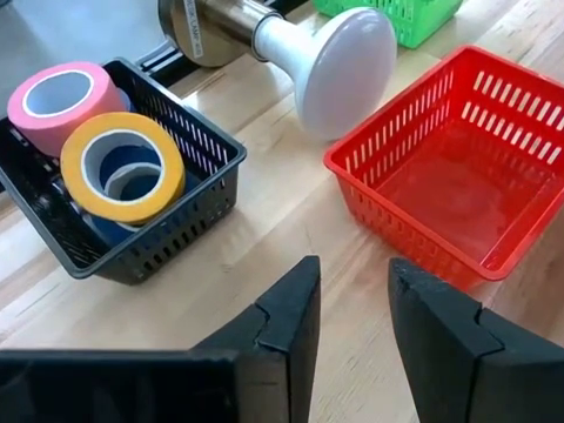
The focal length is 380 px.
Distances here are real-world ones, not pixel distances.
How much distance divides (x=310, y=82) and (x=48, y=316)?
0.218 m

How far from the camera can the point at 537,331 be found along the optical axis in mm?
200

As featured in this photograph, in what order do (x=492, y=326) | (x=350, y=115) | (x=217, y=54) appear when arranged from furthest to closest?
(x=217, y=54) → (x=350, y=115) → (x=492, y=326)

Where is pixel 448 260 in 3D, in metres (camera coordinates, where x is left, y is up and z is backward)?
(-0.087, -0.025, -0.190)

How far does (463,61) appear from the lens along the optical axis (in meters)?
0.265

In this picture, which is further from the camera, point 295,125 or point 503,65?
point 295,125

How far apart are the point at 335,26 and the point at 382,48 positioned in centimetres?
4.6

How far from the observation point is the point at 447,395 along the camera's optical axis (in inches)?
2.60

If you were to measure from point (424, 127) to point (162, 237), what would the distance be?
0.200 metres

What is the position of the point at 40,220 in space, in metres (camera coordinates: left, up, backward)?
(0.131, -0.005, -0.220)

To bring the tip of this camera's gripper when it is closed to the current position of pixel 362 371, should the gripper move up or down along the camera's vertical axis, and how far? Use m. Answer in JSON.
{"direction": "down", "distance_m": 0.067}

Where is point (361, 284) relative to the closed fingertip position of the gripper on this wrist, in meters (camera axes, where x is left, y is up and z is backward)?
(-0.028, -0.025, -0.124)

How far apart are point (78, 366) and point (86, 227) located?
258 millimetres

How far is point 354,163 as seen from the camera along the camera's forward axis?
9.36 inches

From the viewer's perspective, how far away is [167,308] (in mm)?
239

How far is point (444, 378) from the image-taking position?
6.7 centimetres

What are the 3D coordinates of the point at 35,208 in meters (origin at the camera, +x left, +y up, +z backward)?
(0.140, 0.002, -0.232)

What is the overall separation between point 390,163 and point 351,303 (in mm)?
106

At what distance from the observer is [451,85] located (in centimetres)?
27.4

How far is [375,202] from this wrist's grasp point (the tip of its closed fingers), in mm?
103

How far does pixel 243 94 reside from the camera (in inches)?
13.86

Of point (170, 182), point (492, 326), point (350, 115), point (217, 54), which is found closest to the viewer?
point (492, 326)

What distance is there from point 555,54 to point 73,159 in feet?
1.356

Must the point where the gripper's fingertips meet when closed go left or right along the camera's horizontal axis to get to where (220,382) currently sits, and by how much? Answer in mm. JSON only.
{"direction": "left", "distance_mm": 27}

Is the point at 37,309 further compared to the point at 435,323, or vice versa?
the point at 37,309

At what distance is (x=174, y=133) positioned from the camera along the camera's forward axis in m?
0.291

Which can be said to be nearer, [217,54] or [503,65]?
[503,65]
